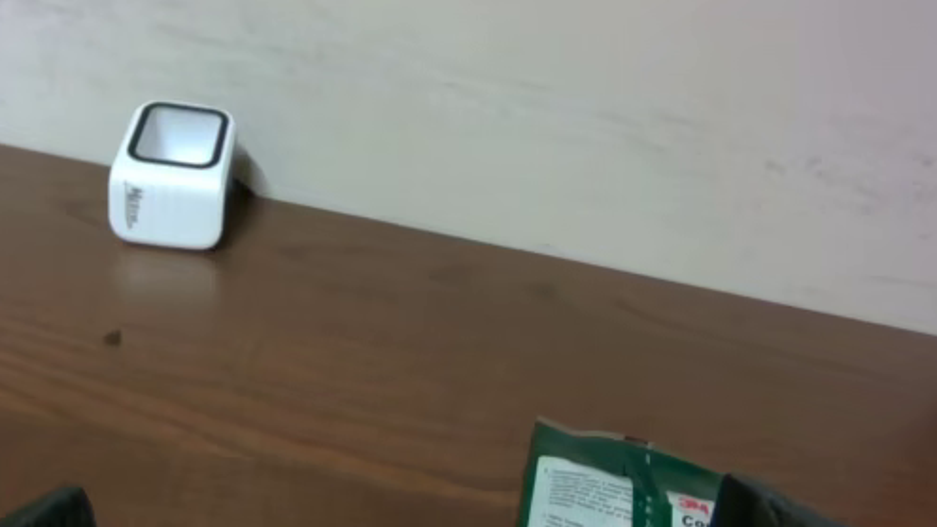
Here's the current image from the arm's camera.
If a caption for this image read 'the package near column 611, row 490 is on the left, the white barcode scanner is on the right', would the caption contain an error?
yes
If a cloth were dragged sideways across the view toward the left, which would be the final one it met, the package or the white barcode scanner?
the white barcode scanner
Tearing strips off a print of this image starting at its top, which of the package or the white barcode scanner is torn away first?
the white barcode scanner
